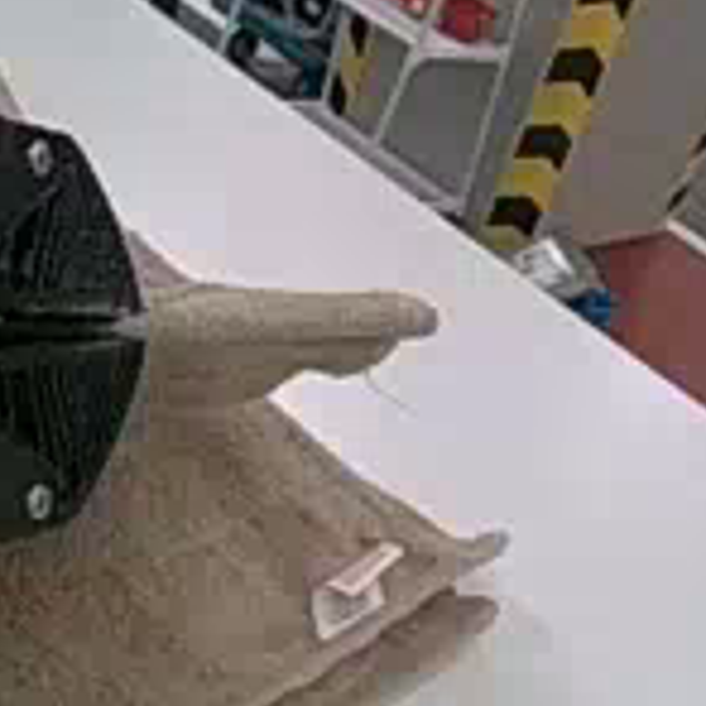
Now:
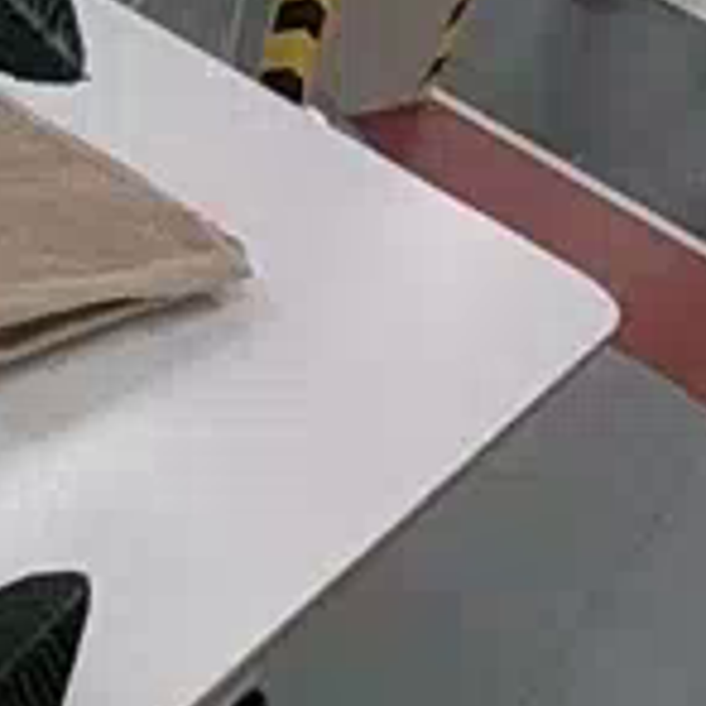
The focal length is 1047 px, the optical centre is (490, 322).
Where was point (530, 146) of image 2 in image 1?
out of view
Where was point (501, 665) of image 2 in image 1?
out of view
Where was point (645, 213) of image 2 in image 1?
out of view
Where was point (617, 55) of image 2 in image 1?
out of view
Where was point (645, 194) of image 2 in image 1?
out of view
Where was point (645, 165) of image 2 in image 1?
out of view
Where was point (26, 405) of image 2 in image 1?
out of view
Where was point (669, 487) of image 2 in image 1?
out of view
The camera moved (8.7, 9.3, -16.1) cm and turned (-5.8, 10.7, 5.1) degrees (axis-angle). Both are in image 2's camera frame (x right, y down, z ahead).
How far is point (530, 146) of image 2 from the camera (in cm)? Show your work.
Match in image 1: out of view, so can't triangulate
Depth ~ 339.8 cm
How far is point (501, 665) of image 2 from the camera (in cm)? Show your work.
Match in image 1: out of view, so can't triangulate
Depth ~ 147.6 cm
